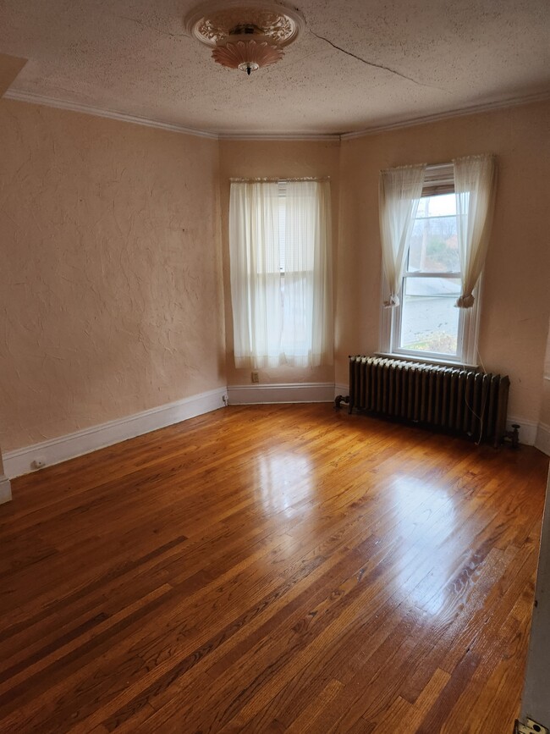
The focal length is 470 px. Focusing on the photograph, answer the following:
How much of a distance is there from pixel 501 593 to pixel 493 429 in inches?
75.4

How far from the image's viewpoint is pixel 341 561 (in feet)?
7.89

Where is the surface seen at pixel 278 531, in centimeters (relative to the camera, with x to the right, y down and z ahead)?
(2, 95, 270)

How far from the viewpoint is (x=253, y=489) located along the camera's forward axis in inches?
126

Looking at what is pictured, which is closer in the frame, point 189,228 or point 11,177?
point 11,177

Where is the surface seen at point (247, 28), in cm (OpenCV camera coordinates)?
(-14, -172, 237)

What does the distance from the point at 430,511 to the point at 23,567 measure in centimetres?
232

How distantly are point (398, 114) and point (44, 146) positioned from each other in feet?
9.34

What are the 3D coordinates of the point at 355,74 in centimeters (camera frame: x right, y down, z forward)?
(53, -191, 304)

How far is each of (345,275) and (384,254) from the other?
52cm

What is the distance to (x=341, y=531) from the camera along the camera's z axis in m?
2.68

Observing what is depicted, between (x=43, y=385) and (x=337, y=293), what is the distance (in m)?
2.91

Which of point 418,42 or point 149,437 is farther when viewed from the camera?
point 149,437

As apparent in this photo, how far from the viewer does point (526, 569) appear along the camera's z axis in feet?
7.61

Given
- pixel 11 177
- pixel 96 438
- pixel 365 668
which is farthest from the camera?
pixel 96 438

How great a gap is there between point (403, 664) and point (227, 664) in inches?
26.7

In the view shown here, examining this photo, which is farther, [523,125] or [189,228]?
[189,228]

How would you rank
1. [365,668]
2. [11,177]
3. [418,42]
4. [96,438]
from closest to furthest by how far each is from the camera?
1. [365,668]
2. [418,42]
3. [11,177]
4. [96,438]

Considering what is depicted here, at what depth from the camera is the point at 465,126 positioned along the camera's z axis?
383 centimetres

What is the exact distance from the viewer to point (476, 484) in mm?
3229

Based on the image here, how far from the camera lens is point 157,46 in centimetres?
259

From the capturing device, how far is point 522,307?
3.73 metres

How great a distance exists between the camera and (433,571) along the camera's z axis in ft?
7.60
